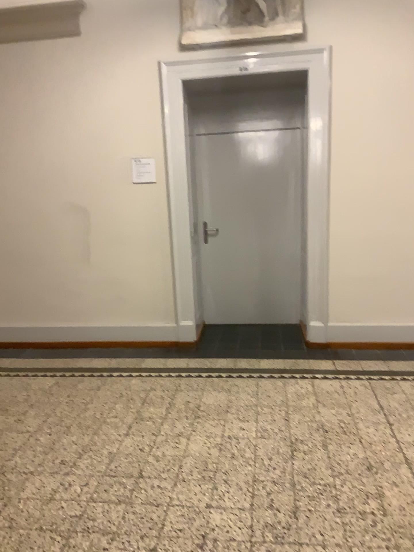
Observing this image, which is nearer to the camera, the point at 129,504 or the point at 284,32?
the point at 129,504

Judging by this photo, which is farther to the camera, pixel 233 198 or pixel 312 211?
pixel 233 198

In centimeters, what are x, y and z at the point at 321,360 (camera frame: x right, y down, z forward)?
(97, 76, 384)

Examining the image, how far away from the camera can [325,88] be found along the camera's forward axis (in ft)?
12.1

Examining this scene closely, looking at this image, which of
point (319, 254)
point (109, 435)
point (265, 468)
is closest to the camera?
point (265, 468)

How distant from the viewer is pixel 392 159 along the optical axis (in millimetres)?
3760

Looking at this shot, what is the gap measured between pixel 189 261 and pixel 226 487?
88.0 inches

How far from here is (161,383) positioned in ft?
11.6

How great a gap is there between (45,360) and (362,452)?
2.83 meters

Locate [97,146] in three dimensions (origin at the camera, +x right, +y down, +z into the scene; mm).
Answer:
(-968, -1095, 4074)

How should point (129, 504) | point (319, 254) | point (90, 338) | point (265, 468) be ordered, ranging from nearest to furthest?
point (129, 504) < point (265, 468) < point (319, 254) < point (90, 338)

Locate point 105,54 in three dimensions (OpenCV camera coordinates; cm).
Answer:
(-86, -184, 391)

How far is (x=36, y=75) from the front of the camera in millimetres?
4035

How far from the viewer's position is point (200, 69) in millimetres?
3781

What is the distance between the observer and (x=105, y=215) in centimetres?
419

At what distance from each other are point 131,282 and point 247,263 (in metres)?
1.24

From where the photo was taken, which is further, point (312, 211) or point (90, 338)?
point (90, 338)

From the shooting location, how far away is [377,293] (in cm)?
400

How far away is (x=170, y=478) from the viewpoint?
2.39 m

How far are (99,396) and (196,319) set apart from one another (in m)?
1.30

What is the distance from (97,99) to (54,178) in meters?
0.81

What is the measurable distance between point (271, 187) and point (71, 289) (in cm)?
219

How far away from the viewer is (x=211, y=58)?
3.74 meters
